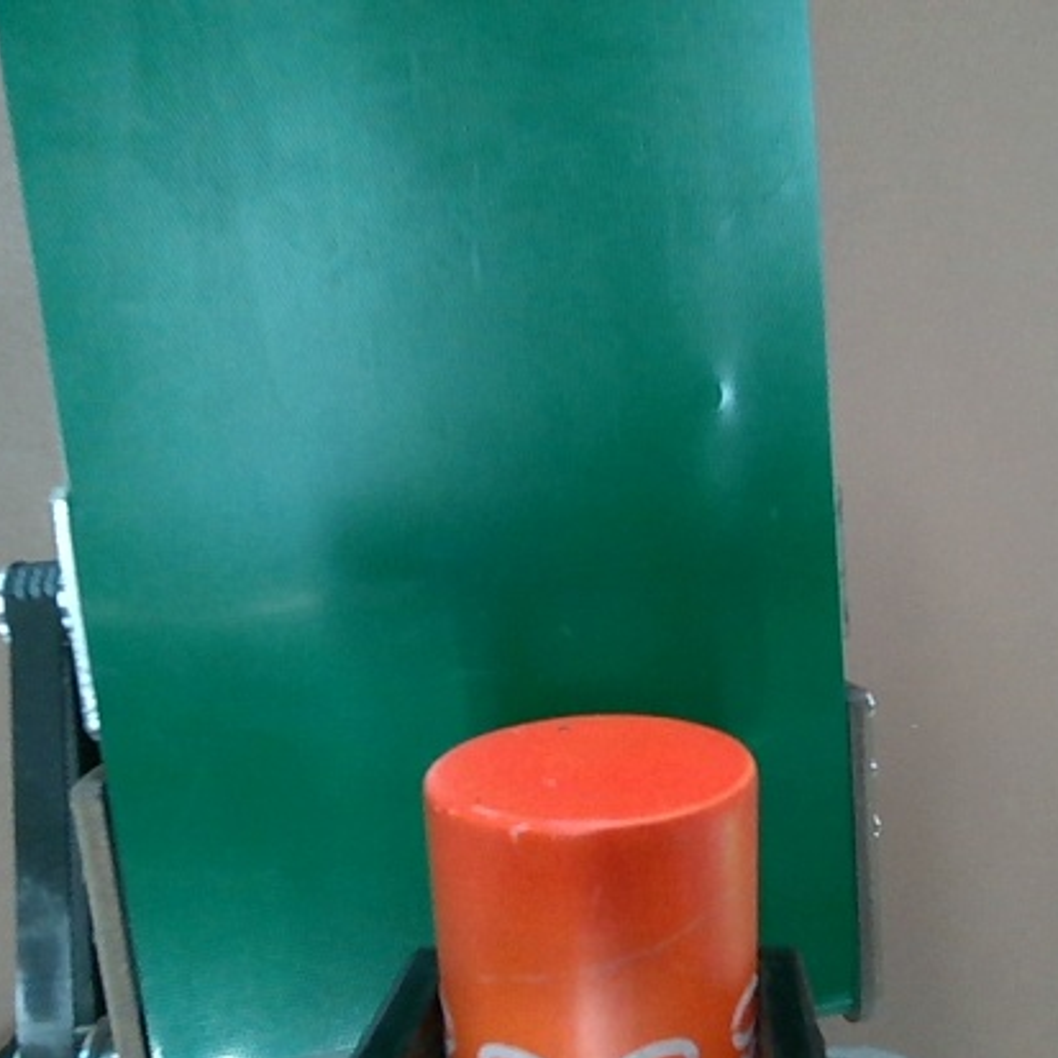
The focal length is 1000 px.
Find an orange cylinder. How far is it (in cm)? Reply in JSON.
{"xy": [590, 974], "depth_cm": 12.2}
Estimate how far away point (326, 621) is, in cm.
19.4
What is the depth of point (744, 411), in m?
0.204
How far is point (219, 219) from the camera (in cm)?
18.2
